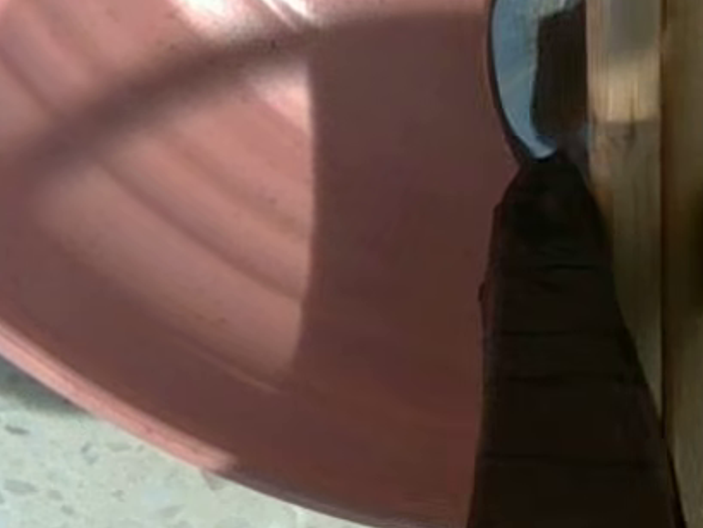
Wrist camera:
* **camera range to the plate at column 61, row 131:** 5.2 in
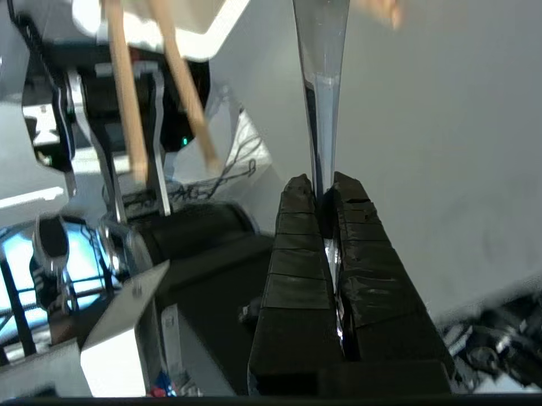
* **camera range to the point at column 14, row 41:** 20.0 in
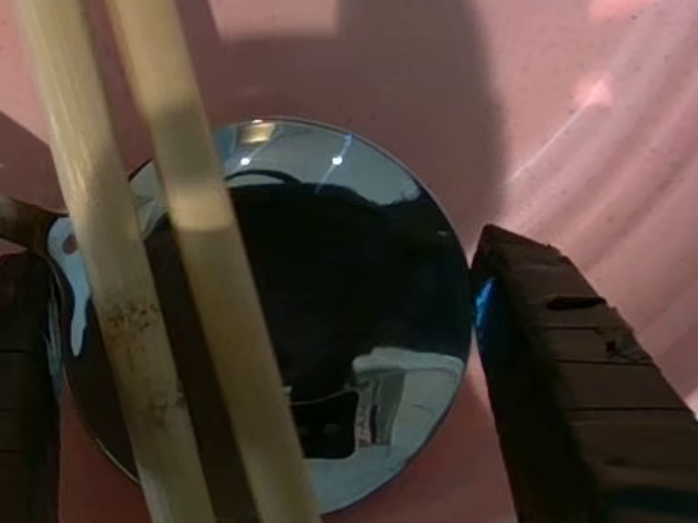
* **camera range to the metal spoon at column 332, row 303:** 5.2 in
